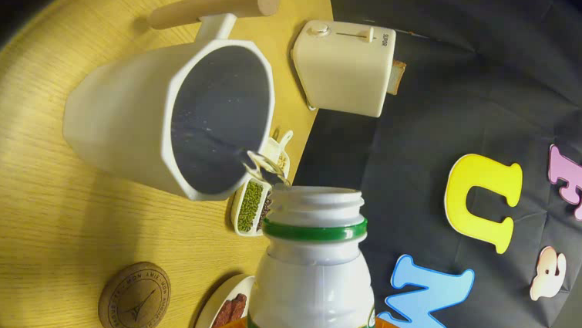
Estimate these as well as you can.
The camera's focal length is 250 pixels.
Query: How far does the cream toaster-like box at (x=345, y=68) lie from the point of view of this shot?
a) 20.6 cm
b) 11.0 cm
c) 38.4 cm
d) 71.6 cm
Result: c
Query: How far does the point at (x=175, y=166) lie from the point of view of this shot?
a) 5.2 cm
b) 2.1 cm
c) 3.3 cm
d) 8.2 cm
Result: d
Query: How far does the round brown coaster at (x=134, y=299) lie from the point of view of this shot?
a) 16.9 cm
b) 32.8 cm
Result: a
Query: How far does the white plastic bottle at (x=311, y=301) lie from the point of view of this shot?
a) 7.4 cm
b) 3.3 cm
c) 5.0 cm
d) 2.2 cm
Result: a
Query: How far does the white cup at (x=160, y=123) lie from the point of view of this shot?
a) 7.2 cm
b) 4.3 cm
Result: a
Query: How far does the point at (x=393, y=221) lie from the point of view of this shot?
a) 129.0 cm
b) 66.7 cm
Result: b
